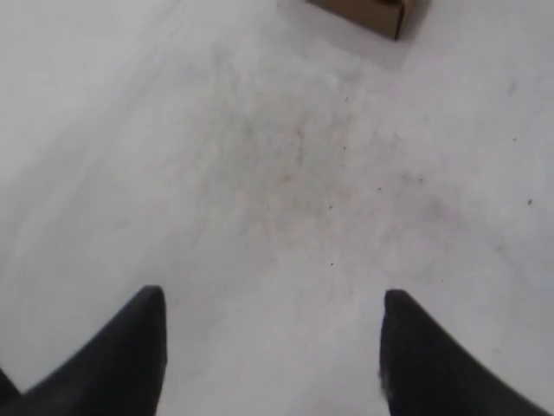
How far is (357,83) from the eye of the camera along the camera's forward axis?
1.408ft

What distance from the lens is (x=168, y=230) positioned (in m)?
0.404

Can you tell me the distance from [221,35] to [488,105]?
28.1 cm

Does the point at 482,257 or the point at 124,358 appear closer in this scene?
the point at 124,358

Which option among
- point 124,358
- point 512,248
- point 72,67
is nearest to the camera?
point 124,358

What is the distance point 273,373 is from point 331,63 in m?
0.294

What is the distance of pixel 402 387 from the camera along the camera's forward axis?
0.107 m

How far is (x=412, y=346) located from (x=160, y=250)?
1.075ft

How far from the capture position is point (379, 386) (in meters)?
0.333

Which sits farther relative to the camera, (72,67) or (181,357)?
(72,67)

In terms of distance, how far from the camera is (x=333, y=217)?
38.3 cm

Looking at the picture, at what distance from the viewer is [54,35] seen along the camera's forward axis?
20.49 inches

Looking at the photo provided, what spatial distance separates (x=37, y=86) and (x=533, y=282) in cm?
52.8

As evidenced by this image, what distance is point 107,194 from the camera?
1.404ft

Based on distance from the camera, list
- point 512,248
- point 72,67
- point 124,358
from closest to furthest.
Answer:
point 124,358
point 512,248
point 72,67

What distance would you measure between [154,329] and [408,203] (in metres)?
0.306

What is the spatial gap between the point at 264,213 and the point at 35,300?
0.730ft

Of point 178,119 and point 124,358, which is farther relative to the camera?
point 178,119

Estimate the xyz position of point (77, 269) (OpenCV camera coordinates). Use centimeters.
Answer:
(-18.4, 7.3, 40.3)

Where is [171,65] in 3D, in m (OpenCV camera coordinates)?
(-0.115, -0.135, 0.475)

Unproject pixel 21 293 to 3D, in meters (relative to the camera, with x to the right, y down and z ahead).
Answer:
(-0.236, 0.095, 0.404)

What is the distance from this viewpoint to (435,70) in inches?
16.59

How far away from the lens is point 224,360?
13.92 inches
